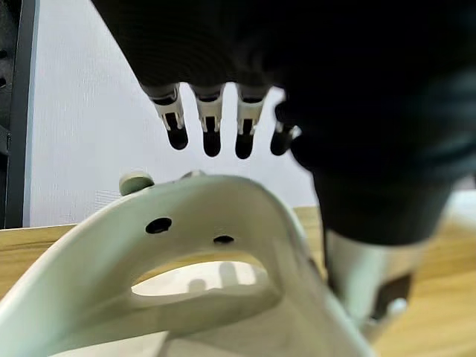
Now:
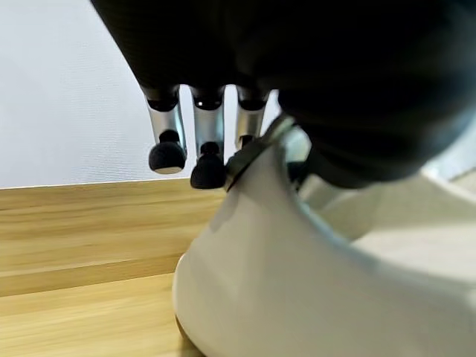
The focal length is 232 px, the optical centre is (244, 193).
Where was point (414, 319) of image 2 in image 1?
out of view
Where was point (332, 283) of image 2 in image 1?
out of view
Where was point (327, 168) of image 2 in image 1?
on the gripper
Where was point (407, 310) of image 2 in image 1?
out of view
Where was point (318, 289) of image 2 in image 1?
out of view
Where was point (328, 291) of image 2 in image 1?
out of view
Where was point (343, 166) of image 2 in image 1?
on the gripper
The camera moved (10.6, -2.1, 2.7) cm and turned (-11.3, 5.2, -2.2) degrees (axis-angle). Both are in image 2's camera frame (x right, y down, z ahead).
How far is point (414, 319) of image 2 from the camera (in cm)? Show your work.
Match in image 1: out of view, so can't triangulate
Depth by eye: about 5.9 cm
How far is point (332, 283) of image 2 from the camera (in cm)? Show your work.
Match in image 1: out of view, so can't triangulate
Depth by eye: about 6.3 cm
